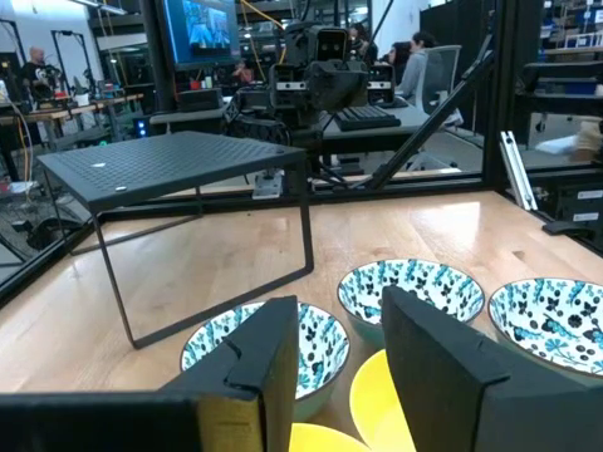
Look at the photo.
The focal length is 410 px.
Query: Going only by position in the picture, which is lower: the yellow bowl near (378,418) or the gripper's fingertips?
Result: The yellow bowl near (378,418)
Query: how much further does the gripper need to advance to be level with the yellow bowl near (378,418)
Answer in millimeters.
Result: ~121 mm
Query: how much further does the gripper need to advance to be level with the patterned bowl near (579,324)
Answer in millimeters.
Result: ~195 mm
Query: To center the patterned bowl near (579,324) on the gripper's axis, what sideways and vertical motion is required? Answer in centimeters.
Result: 22.6 cm to the right; 13.4 cm down
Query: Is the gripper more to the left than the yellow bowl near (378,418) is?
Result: Yes
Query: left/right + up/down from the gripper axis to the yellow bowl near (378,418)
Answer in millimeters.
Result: 45 mm to the right; 161 mm down
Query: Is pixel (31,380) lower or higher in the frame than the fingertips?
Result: Lower
